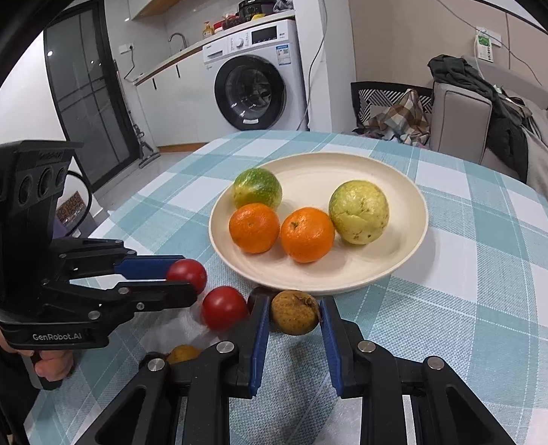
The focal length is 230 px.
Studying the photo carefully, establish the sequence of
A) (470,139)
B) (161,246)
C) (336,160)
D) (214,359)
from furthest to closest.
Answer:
(470,139) → (336,160) → (161,246) → (214,359)

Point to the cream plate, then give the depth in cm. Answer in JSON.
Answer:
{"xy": [415, 209], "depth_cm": 17.7}

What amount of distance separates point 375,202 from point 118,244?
199 millimetres

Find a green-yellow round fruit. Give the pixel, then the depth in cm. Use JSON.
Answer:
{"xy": [258, 188], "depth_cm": 20.0}

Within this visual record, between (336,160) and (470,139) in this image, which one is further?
(470,139)

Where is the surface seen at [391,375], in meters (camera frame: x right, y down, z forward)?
(0.036, 0.048, 0.054)

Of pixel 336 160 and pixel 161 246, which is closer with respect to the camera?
pixel 161 246

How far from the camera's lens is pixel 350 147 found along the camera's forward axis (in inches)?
13.31

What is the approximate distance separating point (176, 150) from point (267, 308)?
7.334 ft

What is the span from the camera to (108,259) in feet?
0.46

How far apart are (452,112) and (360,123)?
92.2 cm

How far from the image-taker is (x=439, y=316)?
4.68 inches

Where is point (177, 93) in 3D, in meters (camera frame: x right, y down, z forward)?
(-0.777, -1.035, 1.511)

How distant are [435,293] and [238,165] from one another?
317 millimetres

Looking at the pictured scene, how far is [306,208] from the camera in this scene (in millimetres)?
169

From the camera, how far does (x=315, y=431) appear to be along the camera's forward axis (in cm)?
8.6

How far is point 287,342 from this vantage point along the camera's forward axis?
134 millimetres

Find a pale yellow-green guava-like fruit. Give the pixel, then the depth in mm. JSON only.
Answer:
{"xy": [359, 211], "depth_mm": 152}

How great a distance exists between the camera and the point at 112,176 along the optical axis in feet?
6.16

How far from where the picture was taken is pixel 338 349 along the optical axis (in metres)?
0.07

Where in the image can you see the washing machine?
[255,75]
